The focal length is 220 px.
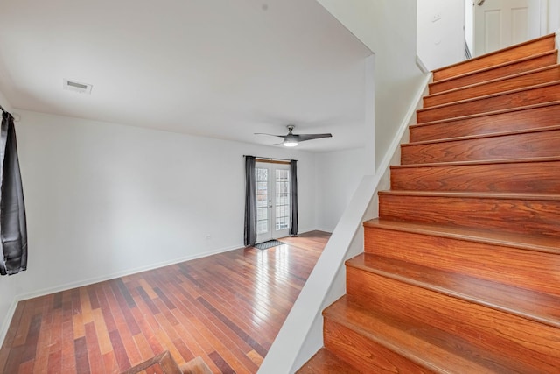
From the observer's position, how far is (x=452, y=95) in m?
2.03

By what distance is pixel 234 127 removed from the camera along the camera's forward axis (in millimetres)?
3674

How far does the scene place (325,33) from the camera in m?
1.37

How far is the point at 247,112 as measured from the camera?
2916 millimetres

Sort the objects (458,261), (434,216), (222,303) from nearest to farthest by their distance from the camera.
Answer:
(458,261), (434,216), (222,303)

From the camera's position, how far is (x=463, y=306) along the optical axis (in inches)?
33.9

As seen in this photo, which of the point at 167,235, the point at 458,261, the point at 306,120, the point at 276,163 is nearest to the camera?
the point at 458,261

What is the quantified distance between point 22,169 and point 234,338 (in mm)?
3313

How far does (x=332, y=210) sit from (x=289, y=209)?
136 centimetres

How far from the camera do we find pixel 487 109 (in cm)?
172

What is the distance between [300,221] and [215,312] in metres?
4.11

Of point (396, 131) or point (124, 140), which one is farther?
point (124, 140)

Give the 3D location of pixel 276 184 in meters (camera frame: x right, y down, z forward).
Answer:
(-0.10, -0.07, 5.86)

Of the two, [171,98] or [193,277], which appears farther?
[193,277]

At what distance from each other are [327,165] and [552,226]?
5733 millimetres

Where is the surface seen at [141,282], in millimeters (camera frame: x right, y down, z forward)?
(-2048, 1408, 3307)

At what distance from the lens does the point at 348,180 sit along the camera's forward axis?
6.21 m

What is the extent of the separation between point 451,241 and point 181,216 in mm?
4075

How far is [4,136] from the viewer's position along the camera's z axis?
218 centimetres

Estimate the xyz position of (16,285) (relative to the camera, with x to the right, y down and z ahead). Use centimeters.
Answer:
(-324, 122, 275)

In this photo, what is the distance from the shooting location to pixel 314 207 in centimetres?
689

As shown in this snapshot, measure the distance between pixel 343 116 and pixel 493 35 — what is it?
2.42 m

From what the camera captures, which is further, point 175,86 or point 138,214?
point 138,214
